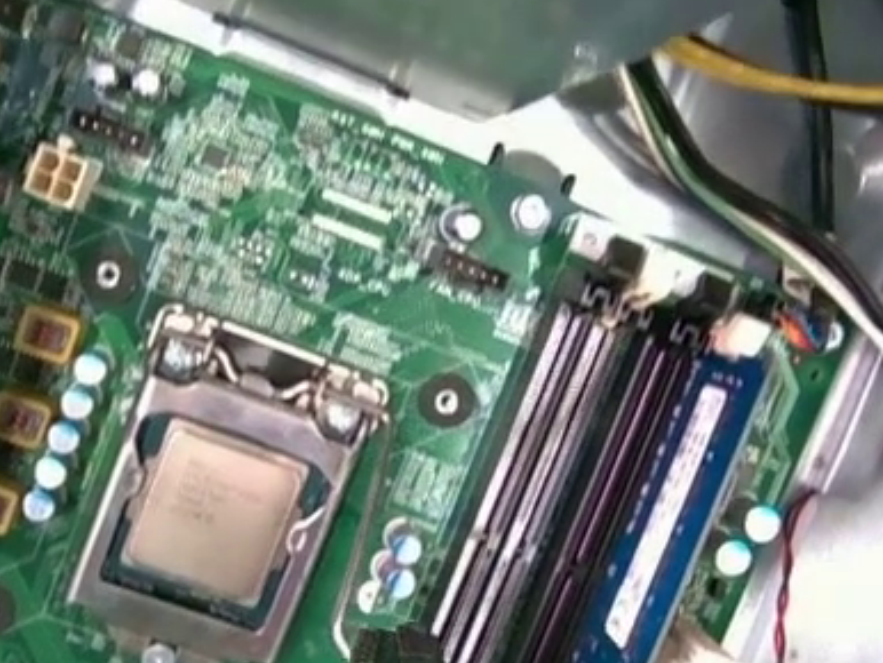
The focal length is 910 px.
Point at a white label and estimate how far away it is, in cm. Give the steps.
Pixel: (703, 419)
Edge pixels: (613, 640), (717, 388)
Apparent size = √((717 - 613)² + (640 - 388)²) = 273 px
Real size ≈ 5.4 cm
Distance = focal length · real size / apparent size = 910 · 5.4 / 273 = 18.0 cm
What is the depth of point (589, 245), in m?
0.193
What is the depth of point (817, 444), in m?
0.213
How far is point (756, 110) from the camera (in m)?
0.204
